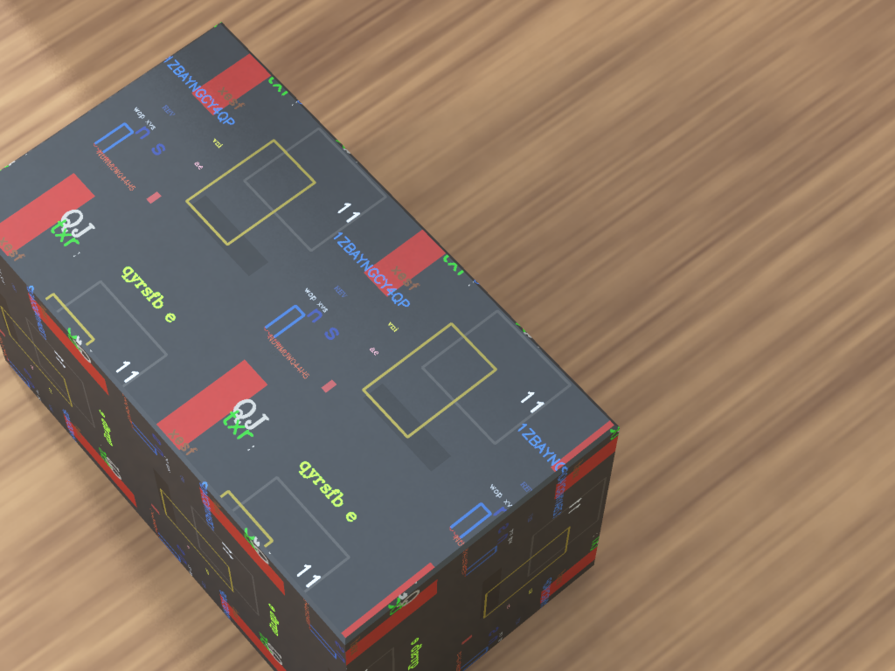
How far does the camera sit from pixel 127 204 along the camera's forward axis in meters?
0.469

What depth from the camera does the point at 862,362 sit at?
21.09 inches

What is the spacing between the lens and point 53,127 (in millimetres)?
562

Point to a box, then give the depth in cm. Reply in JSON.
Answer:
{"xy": [294, 375], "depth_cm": 45.2}

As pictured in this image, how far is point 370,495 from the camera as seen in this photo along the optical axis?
0.441m

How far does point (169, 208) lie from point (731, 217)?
14.8cm

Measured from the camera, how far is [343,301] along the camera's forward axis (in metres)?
0.460

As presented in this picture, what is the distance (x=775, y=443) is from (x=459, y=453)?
108 mm

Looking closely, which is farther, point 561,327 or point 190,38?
point 190,38

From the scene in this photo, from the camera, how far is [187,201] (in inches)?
18.51

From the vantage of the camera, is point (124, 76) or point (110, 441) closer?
point (110, 441)

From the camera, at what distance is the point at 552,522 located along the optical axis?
465 millimetres

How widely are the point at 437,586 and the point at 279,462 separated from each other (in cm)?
3.8

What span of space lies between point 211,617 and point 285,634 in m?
0.043

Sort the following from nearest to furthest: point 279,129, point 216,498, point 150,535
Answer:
point 216,498
point 279,129
point 150,535

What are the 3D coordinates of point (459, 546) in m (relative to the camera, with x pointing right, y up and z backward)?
(0.002, -0.039, -0.436)

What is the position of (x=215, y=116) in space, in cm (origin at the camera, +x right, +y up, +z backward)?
(-4.7, 4.5, -47.9)

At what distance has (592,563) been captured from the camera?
1.668 feet
